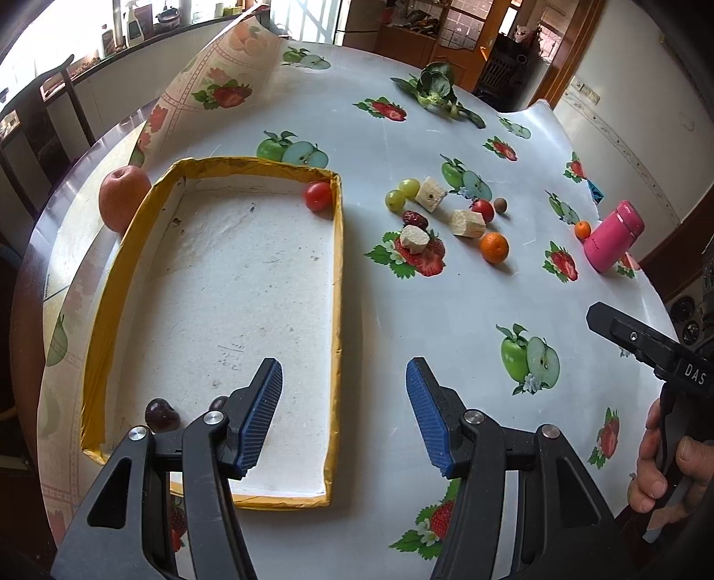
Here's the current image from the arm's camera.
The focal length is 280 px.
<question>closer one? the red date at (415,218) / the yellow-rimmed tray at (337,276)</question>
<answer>The yellow-rimmed tray</answer>
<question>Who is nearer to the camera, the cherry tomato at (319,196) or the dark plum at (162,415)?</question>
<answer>The dark plum</answer>
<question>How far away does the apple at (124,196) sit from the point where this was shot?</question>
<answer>~0.200 m</answer>
